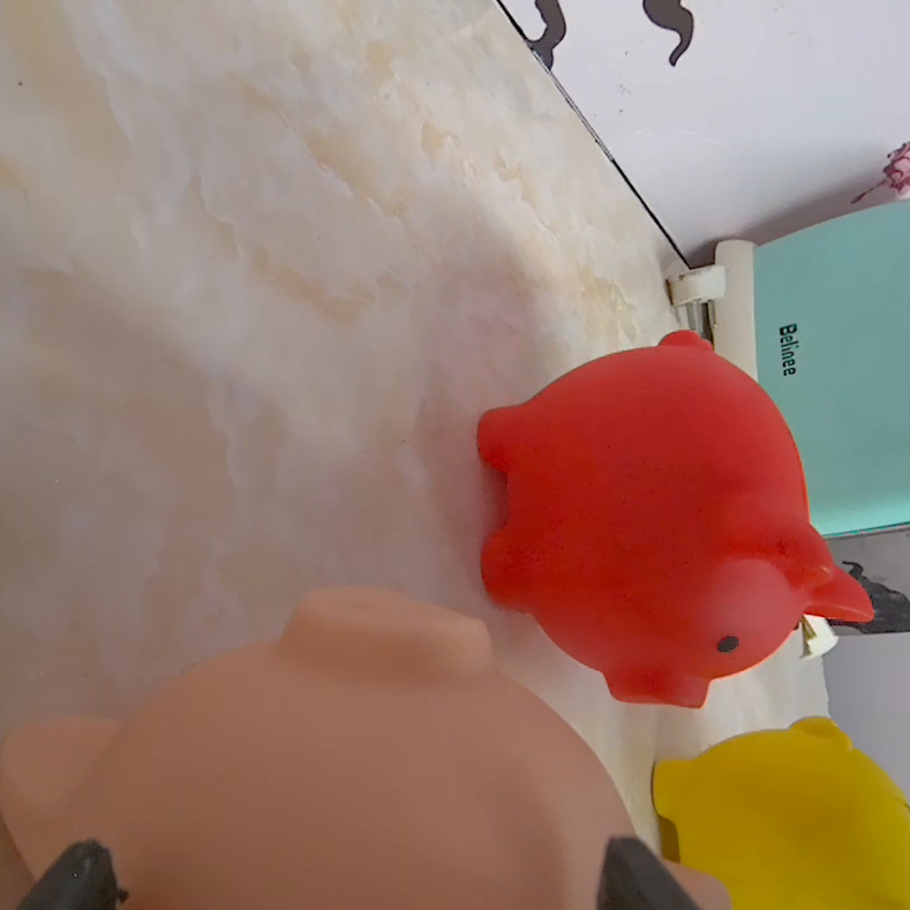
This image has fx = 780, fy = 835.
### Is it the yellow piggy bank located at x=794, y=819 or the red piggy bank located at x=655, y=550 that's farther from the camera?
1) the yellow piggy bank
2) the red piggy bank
1)

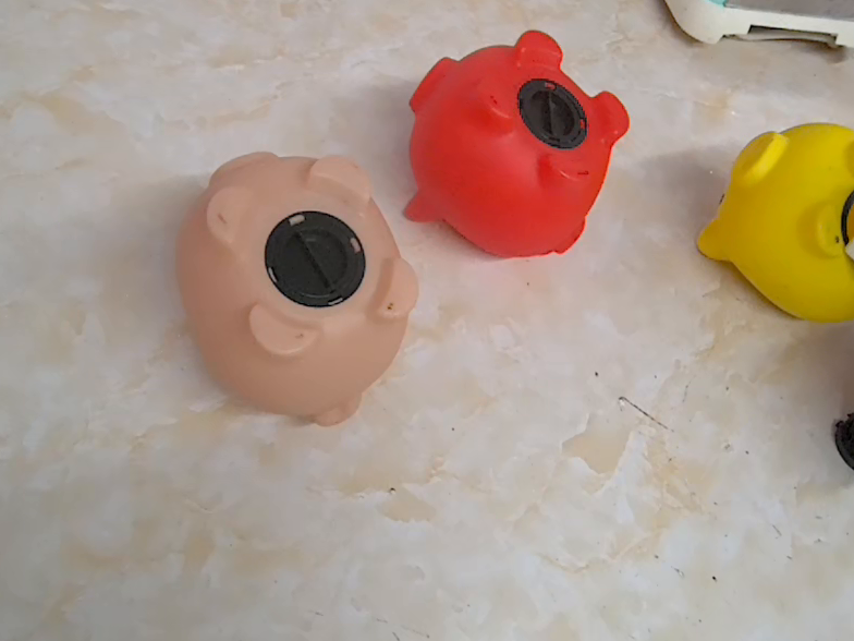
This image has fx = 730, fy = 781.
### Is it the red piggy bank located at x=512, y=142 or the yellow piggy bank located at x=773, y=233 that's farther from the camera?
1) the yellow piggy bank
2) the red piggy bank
1)

